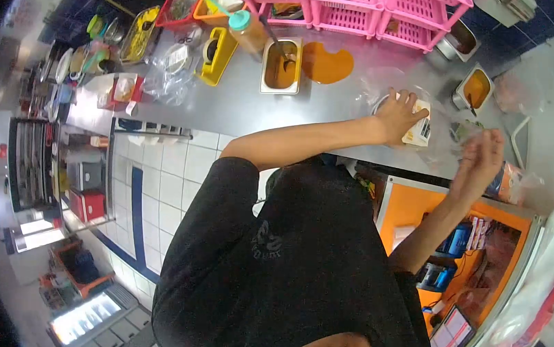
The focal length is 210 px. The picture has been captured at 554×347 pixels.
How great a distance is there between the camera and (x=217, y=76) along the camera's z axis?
646 millimetres

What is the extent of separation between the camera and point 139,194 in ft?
6.12

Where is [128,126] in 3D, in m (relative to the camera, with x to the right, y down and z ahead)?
(-1.025, -0.298, 1.158)

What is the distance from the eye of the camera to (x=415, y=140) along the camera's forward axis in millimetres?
384

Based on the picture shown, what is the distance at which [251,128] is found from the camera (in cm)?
64.8

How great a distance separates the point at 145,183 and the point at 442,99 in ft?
7.61

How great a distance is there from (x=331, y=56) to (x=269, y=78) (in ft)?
0.70

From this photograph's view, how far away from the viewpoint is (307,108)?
603 millimetres

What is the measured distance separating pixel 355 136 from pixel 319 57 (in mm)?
410

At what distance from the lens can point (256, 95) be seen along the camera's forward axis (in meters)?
0.65

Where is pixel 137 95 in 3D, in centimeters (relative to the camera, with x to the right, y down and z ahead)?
(-63.8, -33.6, 75.5)

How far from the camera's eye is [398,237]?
0.56 m

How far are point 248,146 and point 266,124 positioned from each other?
31.2cm

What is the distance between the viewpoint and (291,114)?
0.61m

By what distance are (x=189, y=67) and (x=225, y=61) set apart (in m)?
0.17

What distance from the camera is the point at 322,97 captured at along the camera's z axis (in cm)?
59.4

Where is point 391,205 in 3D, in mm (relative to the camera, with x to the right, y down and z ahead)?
(355, 105, 587)
